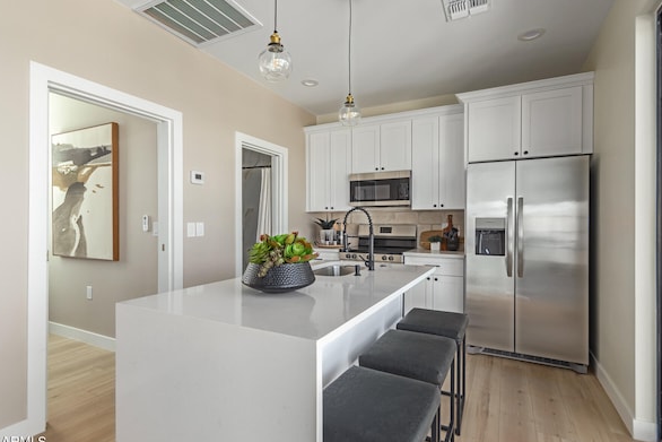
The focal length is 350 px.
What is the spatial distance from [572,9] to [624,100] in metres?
0.78

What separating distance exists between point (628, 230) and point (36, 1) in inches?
145

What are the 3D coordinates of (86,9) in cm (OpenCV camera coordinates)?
(-154, -133, 218)

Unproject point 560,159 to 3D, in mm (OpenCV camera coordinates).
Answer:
(1907, -506, 2907)

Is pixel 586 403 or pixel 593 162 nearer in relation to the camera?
pixel 586 403

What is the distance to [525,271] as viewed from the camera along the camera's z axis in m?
3.03

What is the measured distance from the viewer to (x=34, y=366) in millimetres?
1932

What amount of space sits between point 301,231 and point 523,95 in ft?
9.32

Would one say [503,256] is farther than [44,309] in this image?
Yes

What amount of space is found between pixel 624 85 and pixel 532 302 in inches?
69.2

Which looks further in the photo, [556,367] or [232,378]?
[556,367]

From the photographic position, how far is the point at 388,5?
2384mm

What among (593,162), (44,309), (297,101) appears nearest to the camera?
(44,309)

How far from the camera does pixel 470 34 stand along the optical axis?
2.75 metres

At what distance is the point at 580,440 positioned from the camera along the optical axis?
196cm

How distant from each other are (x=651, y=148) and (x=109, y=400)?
12.1ft

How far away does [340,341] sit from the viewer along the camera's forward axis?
5.83 feet

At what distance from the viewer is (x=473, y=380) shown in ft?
8.92

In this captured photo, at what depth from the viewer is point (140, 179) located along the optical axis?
124 inches

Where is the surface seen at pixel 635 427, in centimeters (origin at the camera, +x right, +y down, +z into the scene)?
(171, 116, 197)

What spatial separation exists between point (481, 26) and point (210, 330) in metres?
2.82

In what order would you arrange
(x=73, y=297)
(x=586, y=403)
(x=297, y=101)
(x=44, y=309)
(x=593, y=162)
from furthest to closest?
(x=297, y=101) → (x=73, y=297) → (x=593, y=162) → (x=586, y=403) → (x=44, y=309)

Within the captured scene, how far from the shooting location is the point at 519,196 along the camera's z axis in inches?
120
